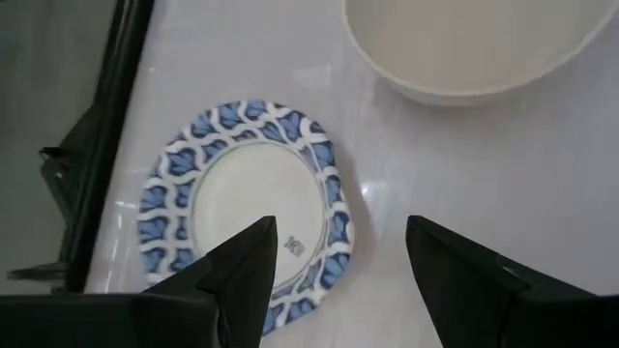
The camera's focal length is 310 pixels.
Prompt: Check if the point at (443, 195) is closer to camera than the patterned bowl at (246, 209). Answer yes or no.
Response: yes

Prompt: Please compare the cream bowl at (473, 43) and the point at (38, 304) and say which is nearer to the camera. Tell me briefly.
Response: The nearer one is the point at (38, 304).

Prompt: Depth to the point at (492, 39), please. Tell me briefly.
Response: Close to 25.1 cm.

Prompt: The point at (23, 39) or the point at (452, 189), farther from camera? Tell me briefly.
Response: the point at (23, 39)

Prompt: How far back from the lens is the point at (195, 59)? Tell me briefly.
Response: Maybe 36.6 cm.

